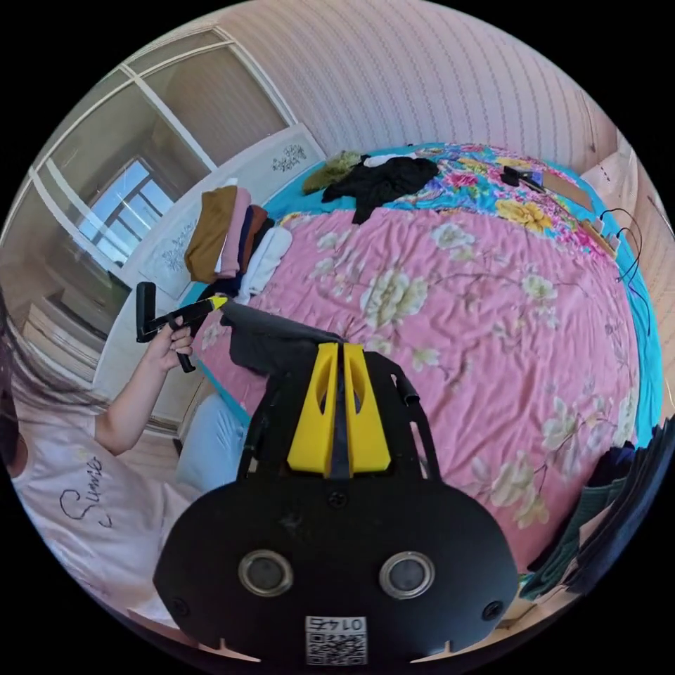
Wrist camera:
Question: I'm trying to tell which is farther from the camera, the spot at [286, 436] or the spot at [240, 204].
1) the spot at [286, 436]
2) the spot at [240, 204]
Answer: 2

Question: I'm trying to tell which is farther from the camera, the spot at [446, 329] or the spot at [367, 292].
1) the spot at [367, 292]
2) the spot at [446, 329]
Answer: 1

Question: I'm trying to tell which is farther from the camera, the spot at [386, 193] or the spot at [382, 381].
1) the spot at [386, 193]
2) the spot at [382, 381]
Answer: 1

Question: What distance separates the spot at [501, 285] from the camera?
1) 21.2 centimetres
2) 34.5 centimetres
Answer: 2

